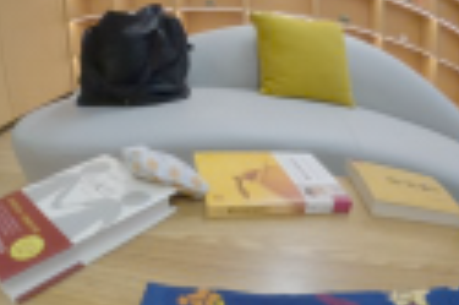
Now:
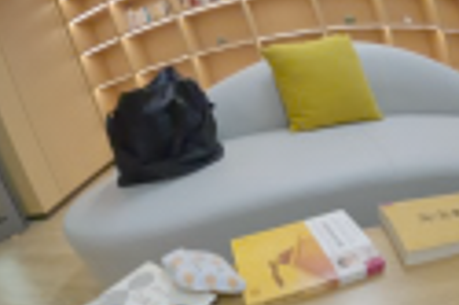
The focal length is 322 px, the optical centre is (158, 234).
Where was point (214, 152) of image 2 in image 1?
[181, 91]
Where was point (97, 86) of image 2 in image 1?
[73, 19]
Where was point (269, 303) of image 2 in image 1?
[232, 211]
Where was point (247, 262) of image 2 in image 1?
[210, 173]
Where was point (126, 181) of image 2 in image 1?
[85, 102]
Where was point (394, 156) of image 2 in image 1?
[361, 136]
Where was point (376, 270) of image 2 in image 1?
[342, 208]
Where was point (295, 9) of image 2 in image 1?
out of view
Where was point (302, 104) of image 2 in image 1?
[279, 71]
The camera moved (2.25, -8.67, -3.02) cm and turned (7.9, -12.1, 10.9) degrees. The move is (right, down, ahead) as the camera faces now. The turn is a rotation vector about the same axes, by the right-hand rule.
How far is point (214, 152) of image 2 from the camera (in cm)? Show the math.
In image 1: (181, 91)
Lens distortion: too large to triangulate
Depth by eye ≈ 105.2 cm
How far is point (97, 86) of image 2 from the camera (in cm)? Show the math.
In image 1: (73, 19)
Lens distortion: too large to triangulate
Depth by eye ≈ 280.0 cm
